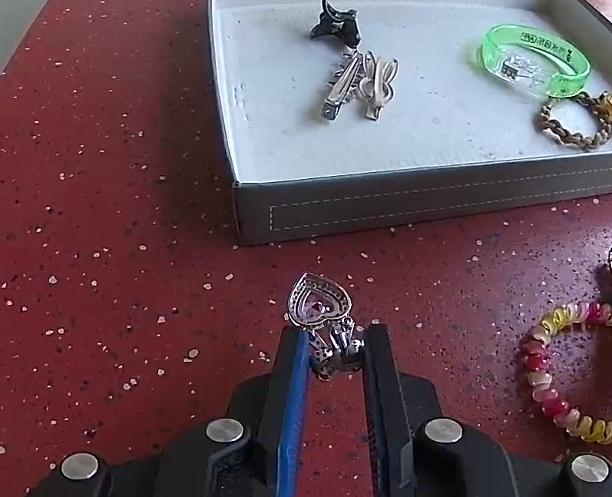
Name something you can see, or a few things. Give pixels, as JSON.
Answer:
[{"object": "clear heart-shaped clip", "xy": [320, 306]}]

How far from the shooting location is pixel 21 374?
0.158m

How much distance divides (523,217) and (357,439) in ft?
0.428

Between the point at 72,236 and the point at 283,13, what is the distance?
20.8 centimetres

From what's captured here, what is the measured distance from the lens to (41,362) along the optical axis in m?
0.161

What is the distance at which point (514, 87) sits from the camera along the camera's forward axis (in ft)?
0.862

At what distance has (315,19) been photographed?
11.64 inches

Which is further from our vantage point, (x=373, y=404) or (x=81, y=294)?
(x=81, y=294)

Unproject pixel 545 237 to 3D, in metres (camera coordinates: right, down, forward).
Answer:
(0.113, -0.004, 0.204)

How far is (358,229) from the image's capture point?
19.7 centimetres

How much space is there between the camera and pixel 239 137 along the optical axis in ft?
0.745

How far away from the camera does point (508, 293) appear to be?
0.611 feet

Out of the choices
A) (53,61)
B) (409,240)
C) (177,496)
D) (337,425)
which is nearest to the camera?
(177,496)

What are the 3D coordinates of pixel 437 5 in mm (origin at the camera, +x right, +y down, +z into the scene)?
(100, -187, 322)

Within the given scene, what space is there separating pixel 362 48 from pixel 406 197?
0.138 m

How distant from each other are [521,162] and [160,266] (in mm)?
154

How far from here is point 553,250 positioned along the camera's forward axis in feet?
0.655

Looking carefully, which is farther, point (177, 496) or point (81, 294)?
point (81, 294)
